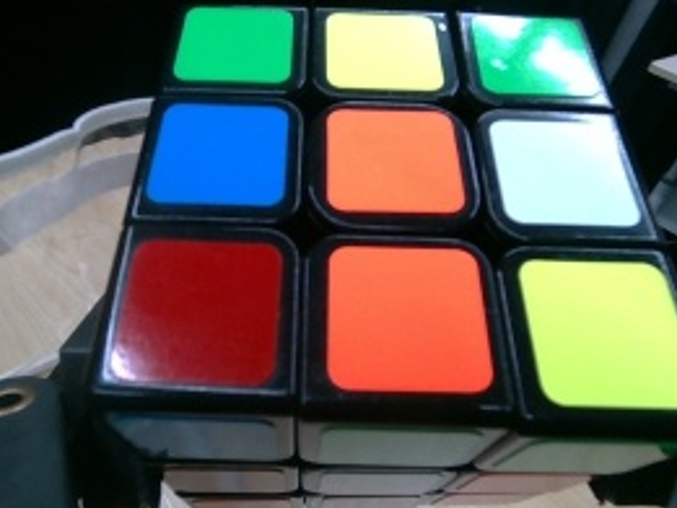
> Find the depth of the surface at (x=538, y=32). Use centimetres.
approx. 9.2cm
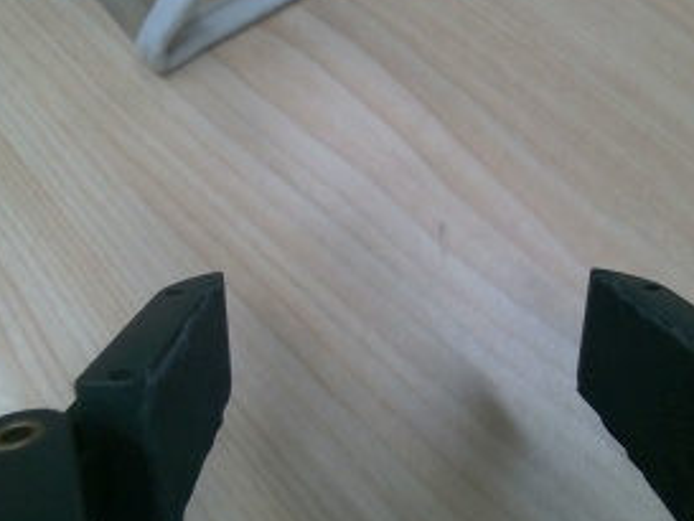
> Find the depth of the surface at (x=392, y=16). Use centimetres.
approx. 16.6cm
